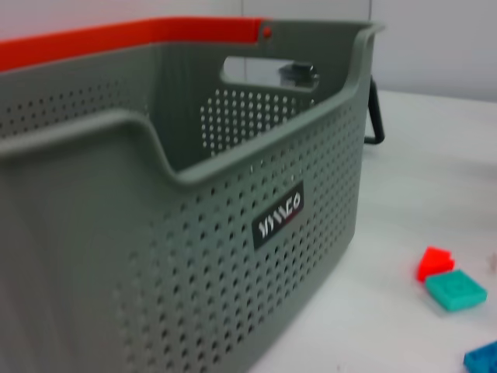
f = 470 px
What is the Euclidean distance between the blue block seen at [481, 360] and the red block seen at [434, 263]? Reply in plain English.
Somewhere around 10.0 cm.
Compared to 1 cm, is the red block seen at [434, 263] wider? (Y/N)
Y.
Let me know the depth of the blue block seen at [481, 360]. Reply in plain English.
It's roughly 29.6 cm from the lens.
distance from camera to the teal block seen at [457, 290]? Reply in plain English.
The camera is 35.9 cm from the teal block seen at [457, 290].
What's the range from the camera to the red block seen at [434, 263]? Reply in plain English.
About 38.5 cm from the camera.
